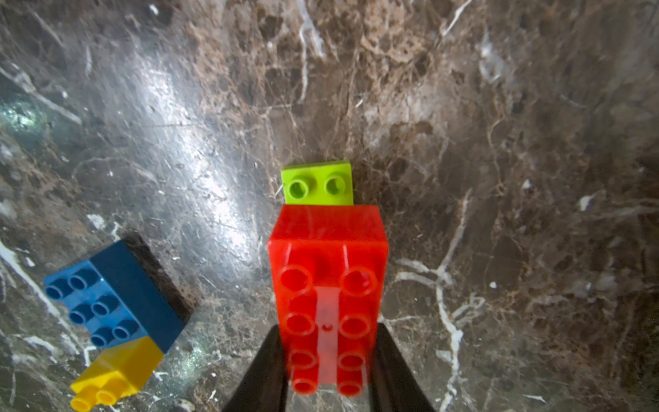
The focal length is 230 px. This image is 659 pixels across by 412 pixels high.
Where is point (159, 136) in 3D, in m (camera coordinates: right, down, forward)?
(-0.081, -0.030, 0.110)

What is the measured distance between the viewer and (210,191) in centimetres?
11.9

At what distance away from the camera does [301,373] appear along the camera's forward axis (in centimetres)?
8.4

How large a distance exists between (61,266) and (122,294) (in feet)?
0.181

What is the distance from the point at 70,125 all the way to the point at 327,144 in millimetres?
123

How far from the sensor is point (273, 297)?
0.139m

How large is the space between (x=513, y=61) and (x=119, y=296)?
0.696ft

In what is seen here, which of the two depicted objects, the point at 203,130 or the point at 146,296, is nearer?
the point at 203,130

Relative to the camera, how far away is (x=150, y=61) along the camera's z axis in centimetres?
10.0

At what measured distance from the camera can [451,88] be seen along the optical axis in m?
0.099

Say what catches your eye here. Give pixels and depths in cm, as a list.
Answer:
- blue brick [118,300]: 12.1 cm
- lime-green brick [317,183]: 10.5 cm
- long red brick [328,249]: 6.3 cm
- yellow brick [114,370]: 11.2 cm

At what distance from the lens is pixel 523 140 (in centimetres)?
10.5

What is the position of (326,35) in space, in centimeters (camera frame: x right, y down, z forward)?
(-0.1, -6.4, 9.4)

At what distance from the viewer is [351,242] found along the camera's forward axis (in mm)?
62

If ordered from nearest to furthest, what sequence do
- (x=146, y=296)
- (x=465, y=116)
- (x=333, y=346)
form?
(x=333, y=346) → (x=465, y=116) → (x=146, y=296)

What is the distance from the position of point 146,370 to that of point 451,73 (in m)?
0.201

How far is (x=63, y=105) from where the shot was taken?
10.7 centimetres

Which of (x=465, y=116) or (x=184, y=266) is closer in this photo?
(x=465, y=116)
